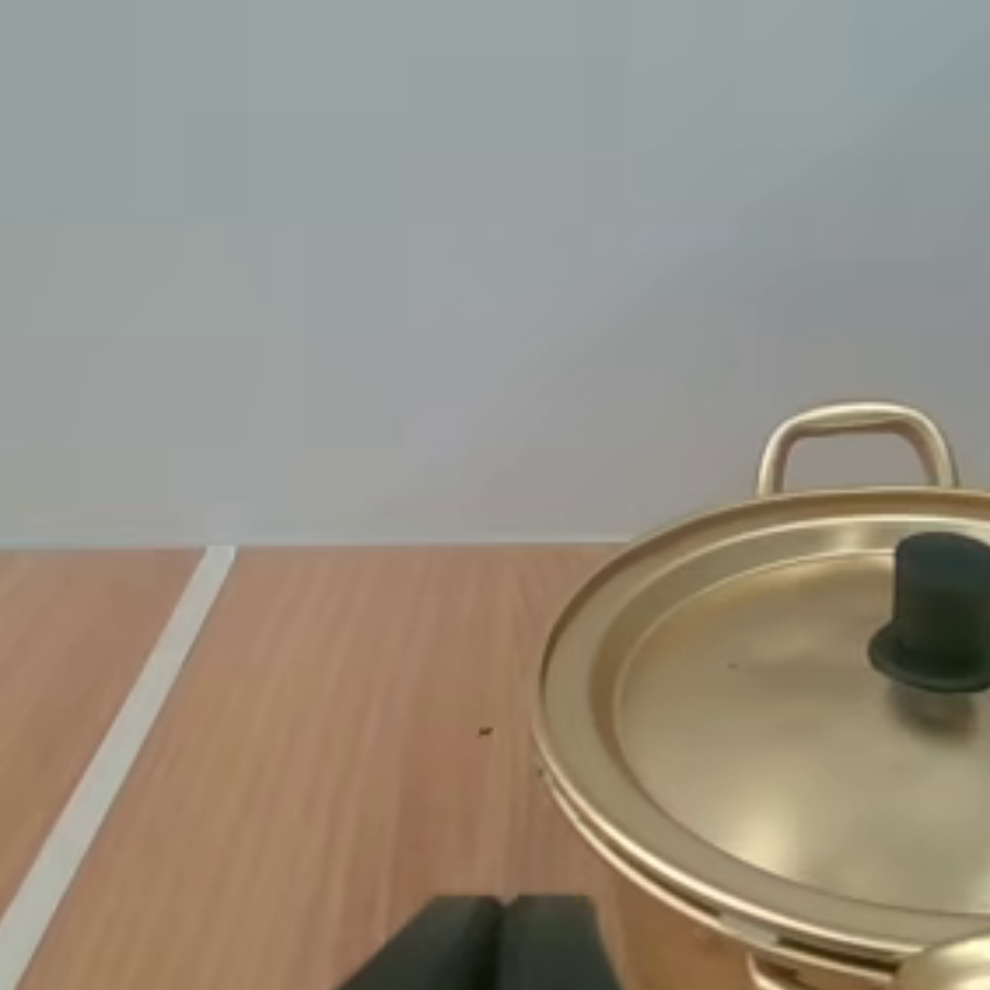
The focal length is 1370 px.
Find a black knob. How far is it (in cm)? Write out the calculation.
Pixel: (935, 648)
Edges: (933, 691), (944, 534)
Apparent span = √((944 - 933)² + (691 - 534)²) = 157 px
Real span ≈ 3.1 cm
Depth = focal length · real span / apparent span = 1370 · 3.1 / 157 = 27.1 cm
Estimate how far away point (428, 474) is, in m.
0.481
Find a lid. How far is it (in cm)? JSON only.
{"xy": [781, 722], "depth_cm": 27.0}
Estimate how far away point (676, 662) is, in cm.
29.3
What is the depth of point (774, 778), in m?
0.255
